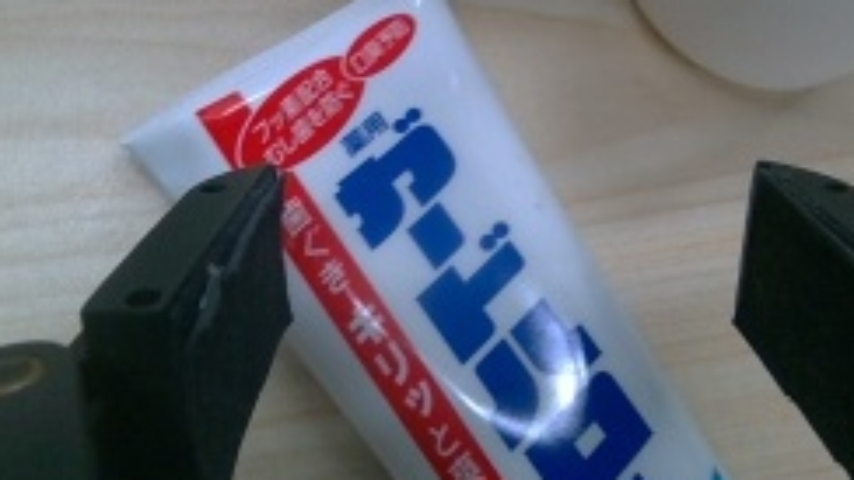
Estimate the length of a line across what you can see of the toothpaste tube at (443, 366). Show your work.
Actual span ≈ 4.3 cm
Edges: (355, 419), (596, 275)
Span in pixels = √((596 − 355)² + (419 − 275)²) = 281 px
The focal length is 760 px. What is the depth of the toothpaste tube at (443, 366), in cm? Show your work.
Depth = focal length × actual span / span in pixels = 760 × 4.3 / 281 = 11.6 cm
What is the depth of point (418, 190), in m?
0.12
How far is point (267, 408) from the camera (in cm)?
12.9
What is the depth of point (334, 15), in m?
0.14
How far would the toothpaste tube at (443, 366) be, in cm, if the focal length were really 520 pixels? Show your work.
Depth = focal length × actual span / span in pixels = 520 × 4.3 / 281 = 8.0 cm
